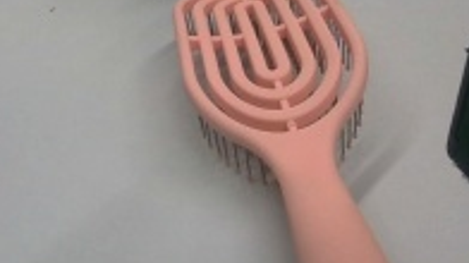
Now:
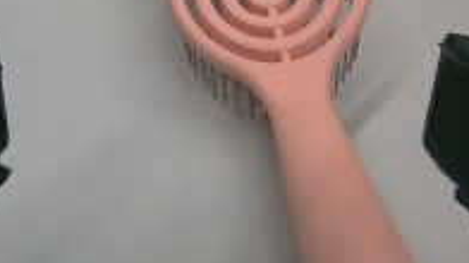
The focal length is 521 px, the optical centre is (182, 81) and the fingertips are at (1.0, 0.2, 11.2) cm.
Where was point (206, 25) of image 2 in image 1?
[217, 98]
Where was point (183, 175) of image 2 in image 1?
[198, 242]
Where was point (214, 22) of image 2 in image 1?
[224, 96]
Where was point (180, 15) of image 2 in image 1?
[193, 90]
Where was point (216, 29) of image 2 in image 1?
[226, 102]
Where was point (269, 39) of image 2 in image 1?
[276, 110]
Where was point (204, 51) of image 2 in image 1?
[216, 123]
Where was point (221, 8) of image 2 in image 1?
[230, 82]
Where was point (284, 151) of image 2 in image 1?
[293, 214]
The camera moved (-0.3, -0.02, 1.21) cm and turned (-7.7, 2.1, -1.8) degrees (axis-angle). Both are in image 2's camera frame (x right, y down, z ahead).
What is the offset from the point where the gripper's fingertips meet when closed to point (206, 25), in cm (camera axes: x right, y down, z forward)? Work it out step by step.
Same point in image 1: (217, 98)
Lens distortion: small
With the camera's turn undone = (217, 98) rotated by (7.7, -2.1, 1.8) degrees = (198, 29)
Disparity in x = 198 − 206 = -8 px, too small to triangulate
Depth by eye ≈ 18.7 cm
Right of the camera = (x − centre x) × depth ÷ focal length = (206 − 182) × 18.7 ÷ 521 = 0.9 cm
Down from the camera = (y − centre y) × depth ÷ focal length = (25 − 81) × 18.7 ÷ 521 = -2.0 cm
Offset = (right, down, depth) − fingertips = (0.9, -2.0, 18.7) − (1.0, 0.2, 11.2) = (-0.1, -2.2, 7.5) cm
Would the fingertips close on that exact spot? no
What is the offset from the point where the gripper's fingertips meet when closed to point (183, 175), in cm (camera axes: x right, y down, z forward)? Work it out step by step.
Same point in image 1: (198, 242)
Lens distortion: small
With the camera's turn undone = (198, 242) rotated by (7.7, -2.1, 1.8) degrees = (175, 168)
Disparity in x = 175 − 183 = -8 px, too small to triangulate
Depth by eye ≈ 17.9 cm
Right of the camera = (x − centre x) × depth ÷ focal length = (183 − 182) × 17.9 ÷ 521 = 0.0 cm
Down from the camera = (y − centre y) × depth ÷ focal length = (175 − 81) × 17.9 ÷ 521 = 3.2 cm
Offset = (right, down, depth) − fingertips = (0.0, 3.2, 17.9) − (1.0, 0.2, 11.2) = (-1.0, 3.0, 6.7) cm
Would the fingertips close on that exact spot? no
